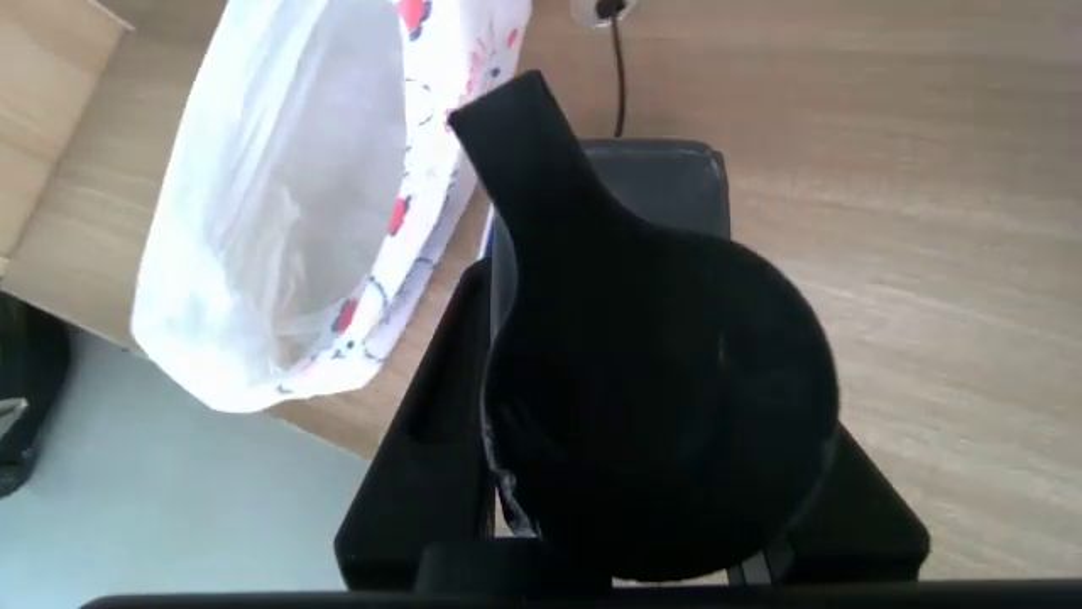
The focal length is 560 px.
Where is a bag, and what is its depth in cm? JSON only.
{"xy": [316, 159], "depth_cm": 46.3}
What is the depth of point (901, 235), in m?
0.319
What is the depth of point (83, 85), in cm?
63.0
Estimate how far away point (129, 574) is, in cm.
139.2
